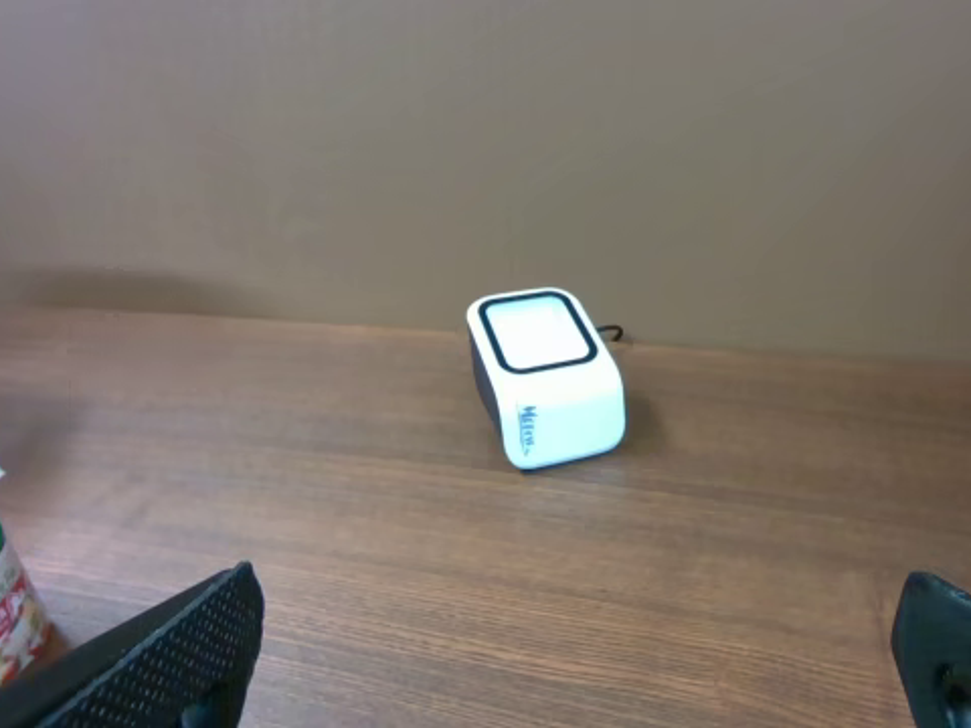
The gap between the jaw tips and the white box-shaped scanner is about 13.9 inches.
